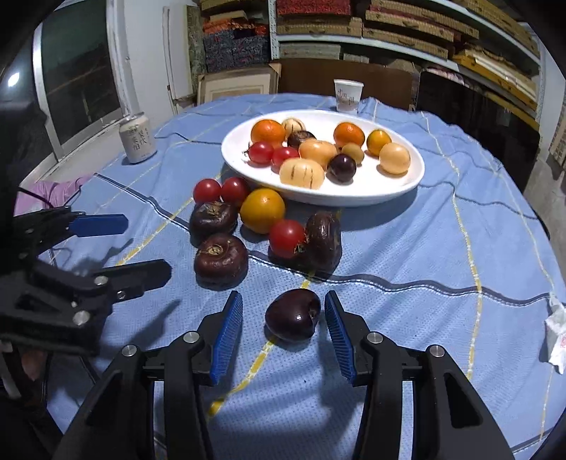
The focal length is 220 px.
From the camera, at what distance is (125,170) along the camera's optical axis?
314mm

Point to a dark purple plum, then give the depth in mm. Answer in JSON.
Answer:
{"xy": [294, 314], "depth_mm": 110}

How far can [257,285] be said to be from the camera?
15.6 centimetres

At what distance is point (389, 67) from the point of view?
85.7cm

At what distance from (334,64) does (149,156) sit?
1.244 metres

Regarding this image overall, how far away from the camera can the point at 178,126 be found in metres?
0.428

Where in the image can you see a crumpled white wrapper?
[557, 336]

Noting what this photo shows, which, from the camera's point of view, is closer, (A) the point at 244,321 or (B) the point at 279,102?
(A) the point at 244,321

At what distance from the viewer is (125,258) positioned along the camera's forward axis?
0.172m

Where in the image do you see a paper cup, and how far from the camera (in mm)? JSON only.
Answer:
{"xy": [348, 95], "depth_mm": 416}

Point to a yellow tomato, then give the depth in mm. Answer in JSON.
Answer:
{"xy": [263, 210], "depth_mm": 169}

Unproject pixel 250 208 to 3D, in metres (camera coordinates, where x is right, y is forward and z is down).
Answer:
(-0.027, 0.173, -0.026)

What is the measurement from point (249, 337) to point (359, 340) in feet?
0.251

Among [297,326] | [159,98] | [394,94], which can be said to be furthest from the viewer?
[159,98]

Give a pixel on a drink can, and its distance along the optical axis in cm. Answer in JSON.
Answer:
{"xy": [137, 138], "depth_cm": 29.6}

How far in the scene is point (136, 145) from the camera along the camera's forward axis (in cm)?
30.4

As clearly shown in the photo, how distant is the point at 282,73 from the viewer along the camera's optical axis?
3.624 feet

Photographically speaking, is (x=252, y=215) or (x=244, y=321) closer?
(x=244, y=321)

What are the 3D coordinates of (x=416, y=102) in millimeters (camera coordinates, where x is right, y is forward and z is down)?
(764, 898, -808)

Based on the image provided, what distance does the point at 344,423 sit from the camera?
86mm

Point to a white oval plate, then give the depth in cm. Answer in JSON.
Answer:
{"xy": [400, 188], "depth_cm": 17.5}

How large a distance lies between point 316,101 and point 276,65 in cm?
88.4

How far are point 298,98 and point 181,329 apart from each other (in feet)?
2.171
